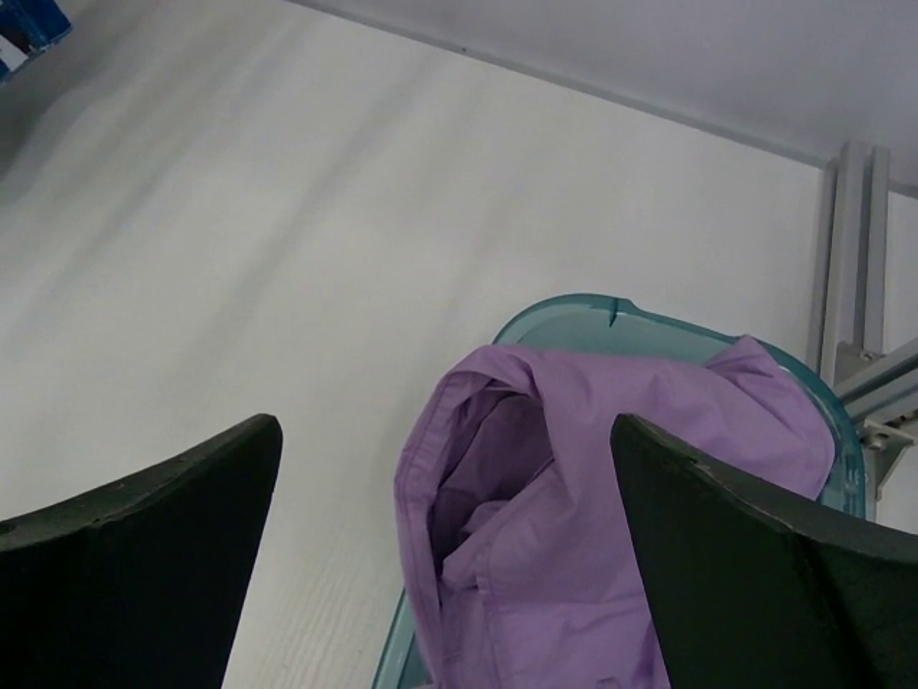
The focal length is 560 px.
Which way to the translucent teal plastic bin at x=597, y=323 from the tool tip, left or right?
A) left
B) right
B

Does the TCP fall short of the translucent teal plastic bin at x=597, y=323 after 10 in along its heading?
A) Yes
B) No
B

